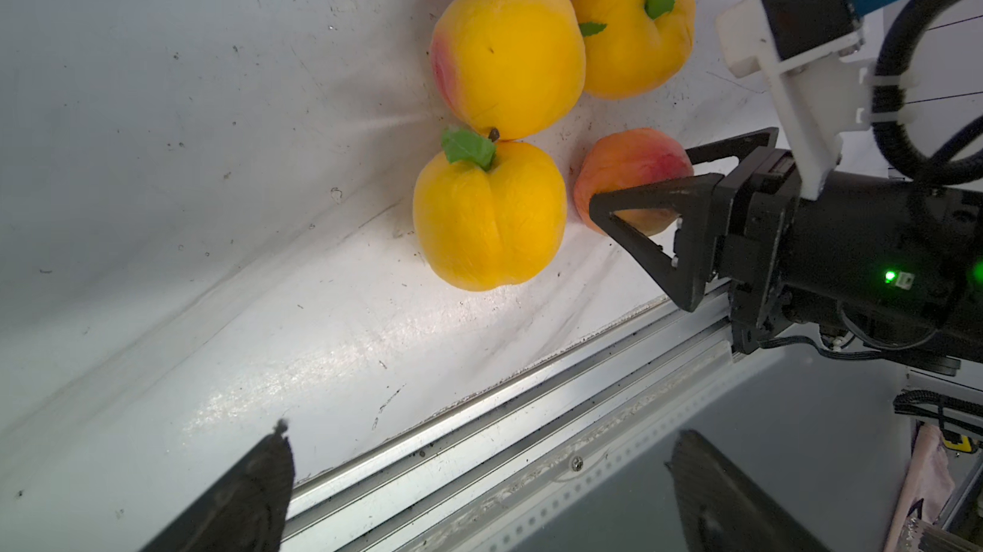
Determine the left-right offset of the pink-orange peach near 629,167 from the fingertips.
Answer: right 92 millimeters
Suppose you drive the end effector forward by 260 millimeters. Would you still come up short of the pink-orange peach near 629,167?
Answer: no
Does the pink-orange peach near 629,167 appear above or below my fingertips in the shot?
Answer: above
